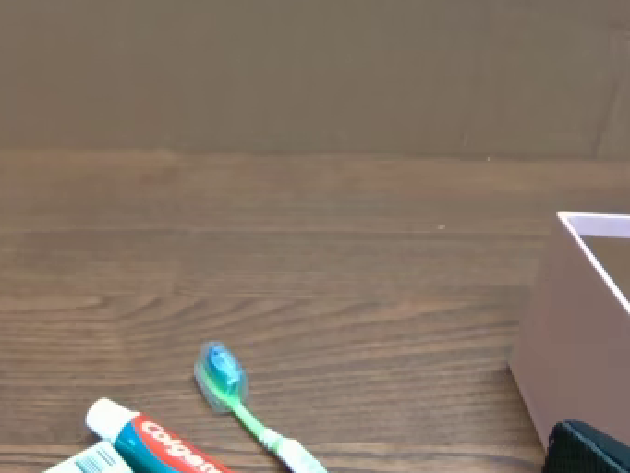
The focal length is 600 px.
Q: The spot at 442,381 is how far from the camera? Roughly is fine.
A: 36 centimetres
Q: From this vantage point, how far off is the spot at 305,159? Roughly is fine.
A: 61 centimetres
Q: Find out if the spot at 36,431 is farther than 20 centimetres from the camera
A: yes
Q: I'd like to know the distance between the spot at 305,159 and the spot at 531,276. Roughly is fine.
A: 25 centimetres
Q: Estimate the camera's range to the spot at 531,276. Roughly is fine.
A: 46 centimetres
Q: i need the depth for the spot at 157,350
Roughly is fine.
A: 35 centimetres
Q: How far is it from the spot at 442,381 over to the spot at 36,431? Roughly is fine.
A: 23 centimetres
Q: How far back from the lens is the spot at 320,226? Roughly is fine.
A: 50 centimetres
